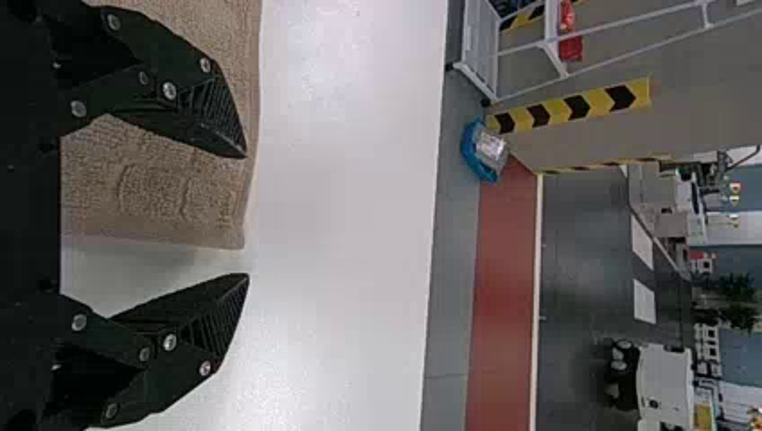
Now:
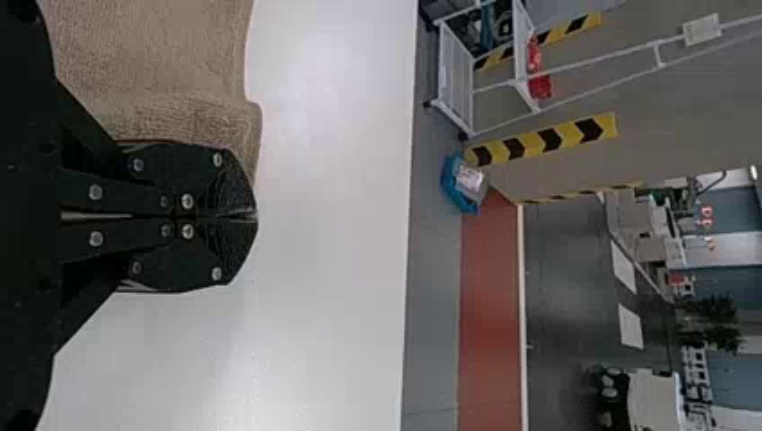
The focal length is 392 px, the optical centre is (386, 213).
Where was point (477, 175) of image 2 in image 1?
[497, 142]
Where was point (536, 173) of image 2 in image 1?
[560, 142]
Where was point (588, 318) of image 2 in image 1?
[602, 292]
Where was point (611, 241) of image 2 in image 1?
[632, 215]
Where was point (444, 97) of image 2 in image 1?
[468, 60]
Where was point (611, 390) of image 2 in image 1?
[621, 363]
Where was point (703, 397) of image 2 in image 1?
[712, 373]
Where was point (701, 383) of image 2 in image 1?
[711, 359]
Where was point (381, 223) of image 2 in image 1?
[408, 185]
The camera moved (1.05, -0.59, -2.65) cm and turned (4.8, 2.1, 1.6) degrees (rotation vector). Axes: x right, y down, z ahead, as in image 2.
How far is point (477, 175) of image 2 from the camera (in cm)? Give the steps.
Match in image 1: (497, 142)
Lens distortion: small
Without the rotation = (497, 142) rotated by (-4.8, -2.1, -1.6) degrees = (479, 173)
Parallax in x = 479 − 477 = 2 px, too small to triangulate
Depth ≈ 209.0 cm
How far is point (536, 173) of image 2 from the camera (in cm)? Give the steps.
Match in image 1: (560, 142)
Lens distortion: small
Without the rotation = (560, 142) rotated by (-4.8, -2.1, -1.6) degrees = (540, 172)
Parallax in x = 540 − 536 = 4 px, too small to triangulate
Depth ≈ 231.0 cm
